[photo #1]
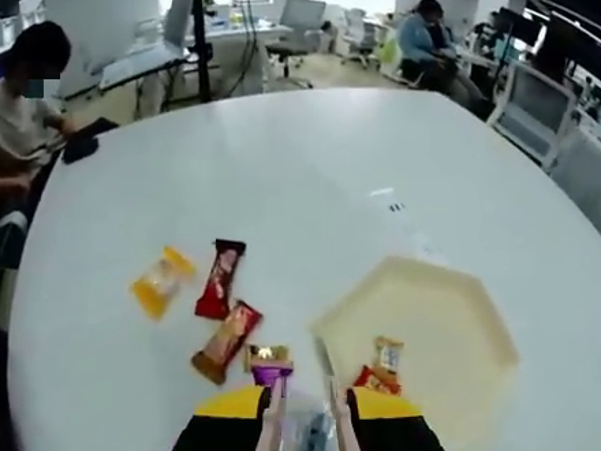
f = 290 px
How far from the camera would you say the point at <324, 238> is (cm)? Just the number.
36.1
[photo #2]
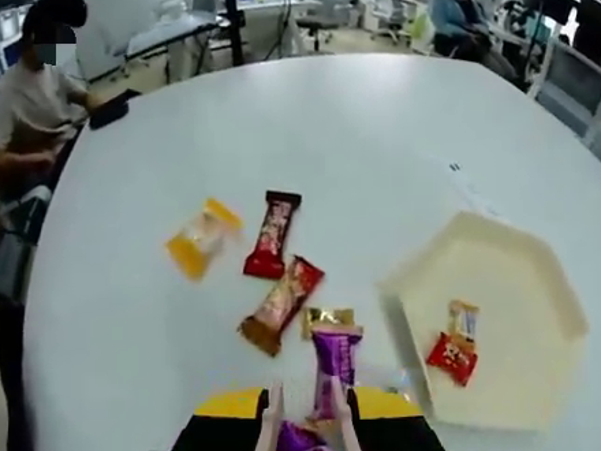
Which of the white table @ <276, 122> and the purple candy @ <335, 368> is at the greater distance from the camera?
white table
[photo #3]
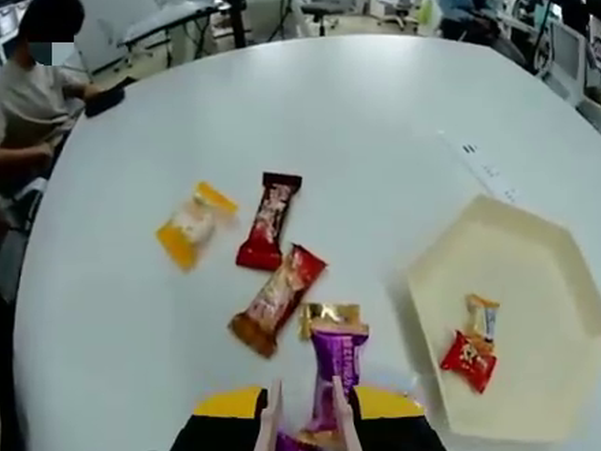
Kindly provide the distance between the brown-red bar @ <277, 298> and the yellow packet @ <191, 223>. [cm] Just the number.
10.0
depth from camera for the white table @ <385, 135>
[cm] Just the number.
32.6
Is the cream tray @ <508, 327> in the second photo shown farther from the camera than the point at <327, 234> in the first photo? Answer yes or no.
no
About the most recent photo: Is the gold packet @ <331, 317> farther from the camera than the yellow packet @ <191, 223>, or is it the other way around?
yellow packet
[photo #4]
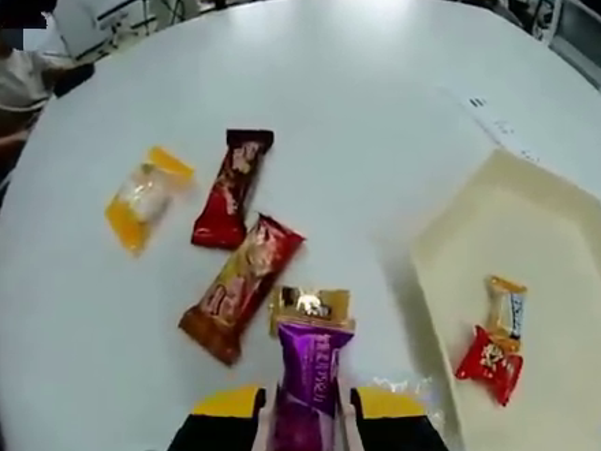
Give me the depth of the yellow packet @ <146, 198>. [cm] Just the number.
18.0
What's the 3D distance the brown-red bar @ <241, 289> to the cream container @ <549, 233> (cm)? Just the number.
22.2
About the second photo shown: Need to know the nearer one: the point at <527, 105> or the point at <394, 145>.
point at <394, 145>
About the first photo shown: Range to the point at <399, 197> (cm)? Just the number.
42.9
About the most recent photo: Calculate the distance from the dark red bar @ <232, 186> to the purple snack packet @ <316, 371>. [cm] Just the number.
12.3
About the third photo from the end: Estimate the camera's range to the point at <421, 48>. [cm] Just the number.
300.9
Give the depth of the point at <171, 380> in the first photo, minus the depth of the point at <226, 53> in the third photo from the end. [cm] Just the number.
-276.1
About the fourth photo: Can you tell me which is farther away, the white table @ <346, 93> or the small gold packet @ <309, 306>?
white table
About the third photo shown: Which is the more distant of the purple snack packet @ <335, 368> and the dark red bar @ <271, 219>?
dark red bar
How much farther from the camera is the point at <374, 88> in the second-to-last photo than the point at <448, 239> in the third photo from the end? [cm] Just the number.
14.8
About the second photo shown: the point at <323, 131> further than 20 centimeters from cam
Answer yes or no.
yes
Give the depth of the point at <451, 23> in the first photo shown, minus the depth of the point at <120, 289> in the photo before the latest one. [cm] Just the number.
321.0
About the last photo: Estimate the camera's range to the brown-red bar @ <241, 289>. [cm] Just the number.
14.8
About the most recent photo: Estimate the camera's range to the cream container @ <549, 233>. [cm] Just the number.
15.9
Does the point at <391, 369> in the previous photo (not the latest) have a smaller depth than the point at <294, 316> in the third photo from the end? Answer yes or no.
yes
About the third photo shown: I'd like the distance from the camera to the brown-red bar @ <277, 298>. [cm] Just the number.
19.8
